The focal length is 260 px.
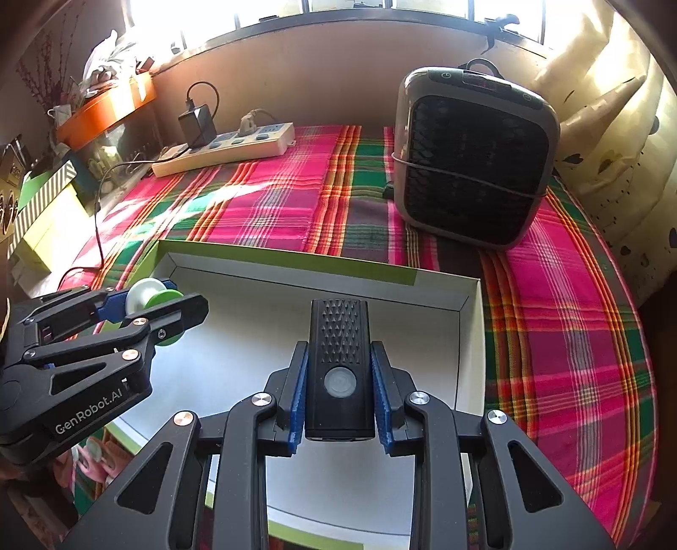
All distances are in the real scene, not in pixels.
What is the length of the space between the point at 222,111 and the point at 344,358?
553mm

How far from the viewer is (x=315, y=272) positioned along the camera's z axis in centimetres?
16.3

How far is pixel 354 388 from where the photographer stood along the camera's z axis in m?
0.096

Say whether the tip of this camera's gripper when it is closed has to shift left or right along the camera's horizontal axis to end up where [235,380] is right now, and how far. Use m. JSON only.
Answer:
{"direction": "left", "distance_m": 0.063}

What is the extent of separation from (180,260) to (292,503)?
0.658 feet

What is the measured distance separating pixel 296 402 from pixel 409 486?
8.7cm

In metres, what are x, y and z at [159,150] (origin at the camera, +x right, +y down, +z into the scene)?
(-0.423, -0.319, 0.456)

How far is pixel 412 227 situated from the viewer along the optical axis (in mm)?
209

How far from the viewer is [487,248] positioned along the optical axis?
0.191 metres

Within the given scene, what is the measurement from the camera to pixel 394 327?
15.7 centimetres

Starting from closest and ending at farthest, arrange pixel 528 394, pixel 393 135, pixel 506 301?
pixel 528 394 < pixel 506 301 < pixel 393 135

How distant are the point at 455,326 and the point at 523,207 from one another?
0.096 metres

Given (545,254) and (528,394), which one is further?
(545,254)

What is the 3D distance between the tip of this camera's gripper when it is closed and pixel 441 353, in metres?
0.063

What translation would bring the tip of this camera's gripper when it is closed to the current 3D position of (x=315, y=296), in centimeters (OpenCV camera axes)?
(-1.5, -2.8, 4.5)

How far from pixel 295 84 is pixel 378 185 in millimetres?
306

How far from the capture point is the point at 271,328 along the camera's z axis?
164 mm

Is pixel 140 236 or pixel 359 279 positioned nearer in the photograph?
pixel 359 279

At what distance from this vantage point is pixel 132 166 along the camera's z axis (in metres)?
0.398

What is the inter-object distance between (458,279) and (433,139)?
90 mm

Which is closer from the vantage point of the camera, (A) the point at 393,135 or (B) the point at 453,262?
(B) the point at 453,262

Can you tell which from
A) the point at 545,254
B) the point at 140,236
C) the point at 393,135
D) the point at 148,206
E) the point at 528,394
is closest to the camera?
the point at 528,394

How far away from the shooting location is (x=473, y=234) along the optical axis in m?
0.174

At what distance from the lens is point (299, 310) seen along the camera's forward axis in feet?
0.556

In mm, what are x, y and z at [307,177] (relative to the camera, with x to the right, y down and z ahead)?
(-33, -121, 276)

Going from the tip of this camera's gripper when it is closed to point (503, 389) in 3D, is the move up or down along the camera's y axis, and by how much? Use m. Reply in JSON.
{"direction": "down", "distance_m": 0.029}

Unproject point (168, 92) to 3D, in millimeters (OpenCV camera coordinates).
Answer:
(-377, -429, 369)
